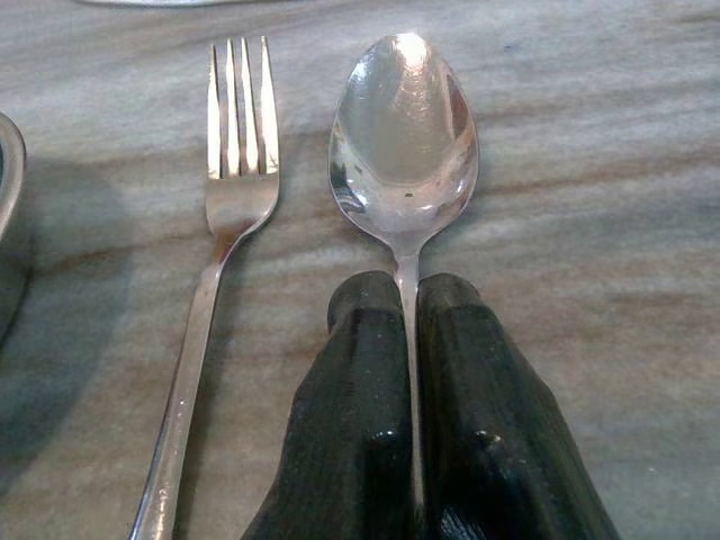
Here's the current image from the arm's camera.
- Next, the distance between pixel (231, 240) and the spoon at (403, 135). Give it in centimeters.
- Close to 5.5 cm.
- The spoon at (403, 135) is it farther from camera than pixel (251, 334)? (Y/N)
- Y
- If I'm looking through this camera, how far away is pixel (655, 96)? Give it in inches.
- About 5.3 in.
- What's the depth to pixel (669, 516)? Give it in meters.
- Its depth is about 0.071 m.
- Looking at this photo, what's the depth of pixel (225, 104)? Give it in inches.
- 5.9 in, roughly.
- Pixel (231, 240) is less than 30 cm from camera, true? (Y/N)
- Y
